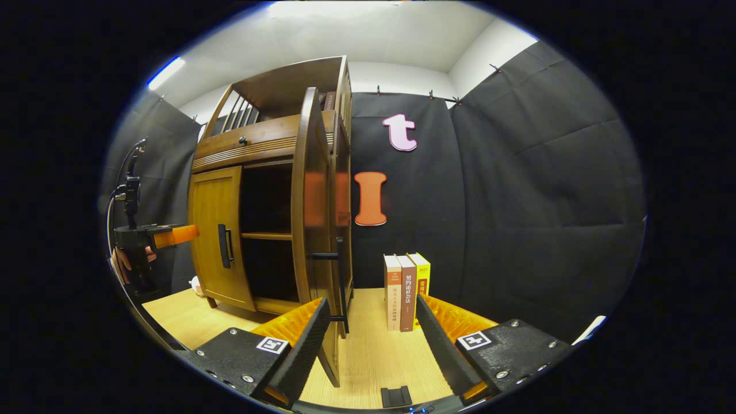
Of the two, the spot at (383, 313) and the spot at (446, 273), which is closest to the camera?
the spot at (383, 313)
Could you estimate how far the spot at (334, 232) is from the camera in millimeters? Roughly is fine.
about 457 mm
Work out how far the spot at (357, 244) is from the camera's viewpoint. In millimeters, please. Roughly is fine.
about 1017 mm
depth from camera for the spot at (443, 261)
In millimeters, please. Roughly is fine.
about 980 mm
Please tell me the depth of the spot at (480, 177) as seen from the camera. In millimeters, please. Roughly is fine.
about 886 mm
